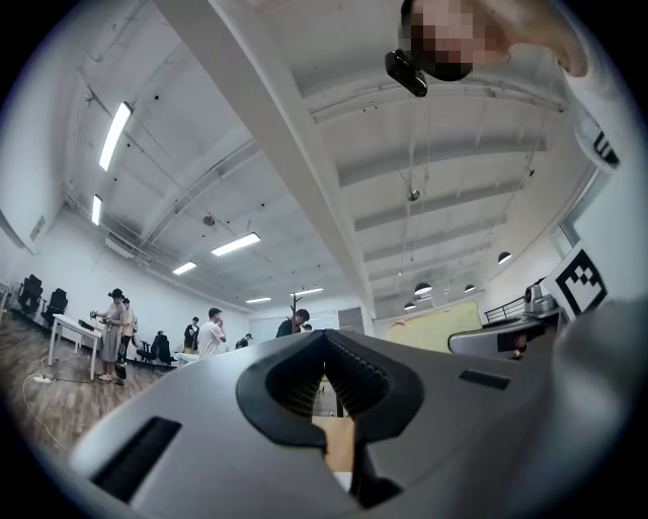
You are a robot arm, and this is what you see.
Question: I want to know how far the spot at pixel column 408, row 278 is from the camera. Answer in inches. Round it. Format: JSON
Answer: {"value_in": 233}

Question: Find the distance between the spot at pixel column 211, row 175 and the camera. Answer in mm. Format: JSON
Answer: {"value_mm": 2111}

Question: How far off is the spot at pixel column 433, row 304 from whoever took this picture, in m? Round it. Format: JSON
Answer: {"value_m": 5.35}

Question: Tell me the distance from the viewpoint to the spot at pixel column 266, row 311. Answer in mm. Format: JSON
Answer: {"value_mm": 6244}

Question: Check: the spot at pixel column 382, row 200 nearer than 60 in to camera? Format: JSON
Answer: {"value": false}

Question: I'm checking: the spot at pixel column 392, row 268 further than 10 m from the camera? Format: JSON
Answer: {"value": false}

